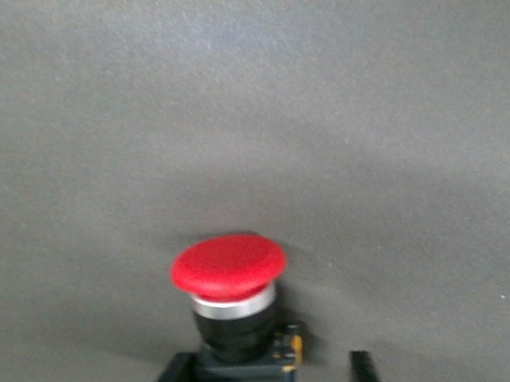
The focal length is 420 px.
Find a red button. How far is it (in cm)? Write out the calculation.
Position in the image: (225, 269)
Edges: (172, 279), (285, 257)
Size in pixels = √((285 - 172)² + (279 - 257)²) = 115 px
Actual size ≈ 3.9 cm
Distance = focal length × actual size / size in pixels = 420 × 3.9 / 115 = 14.2 cm
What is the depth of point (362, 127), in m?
0.15
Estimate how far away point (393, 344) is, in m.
0.17
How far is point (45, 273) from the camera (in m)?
0.17
